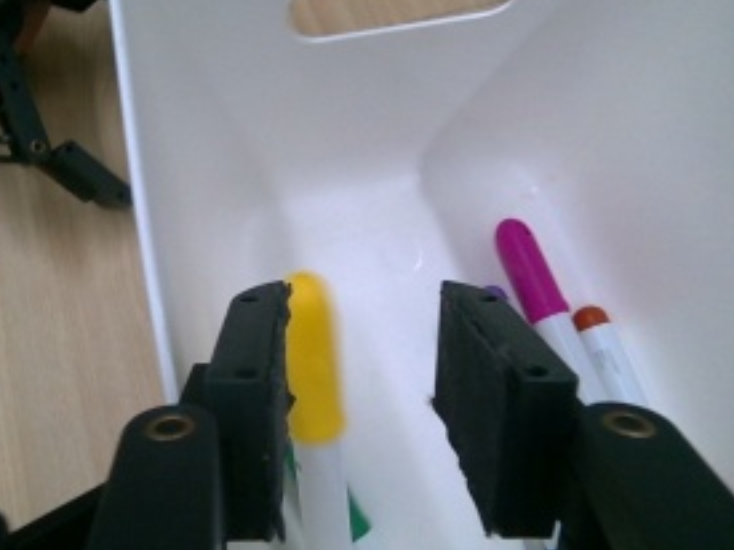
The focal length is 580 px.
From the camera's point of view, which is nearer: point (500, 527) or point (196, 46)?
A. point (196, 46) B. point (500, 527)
B. point (500, 527)

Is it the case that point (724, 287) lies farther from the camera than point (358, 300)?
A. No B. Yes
A. No

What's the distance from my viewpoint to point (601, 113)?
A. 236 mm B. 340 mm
A. 236 mm

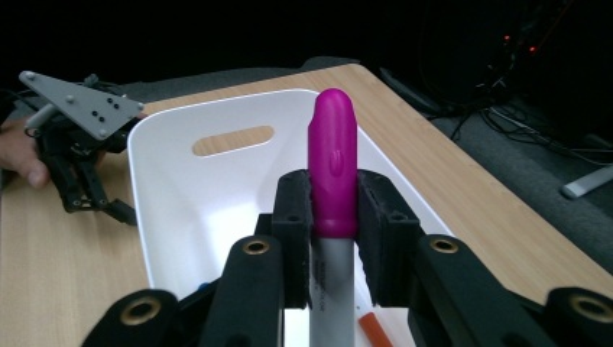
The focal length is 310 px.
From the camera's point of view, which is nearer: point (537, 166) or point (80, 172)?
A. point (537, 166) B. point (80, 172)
B. point (80, 172)

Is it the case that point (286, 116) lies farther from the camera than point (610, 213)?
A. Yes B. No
B. No

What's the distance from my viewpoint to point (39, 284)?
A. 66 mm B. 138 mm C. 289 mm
C. 289 mm

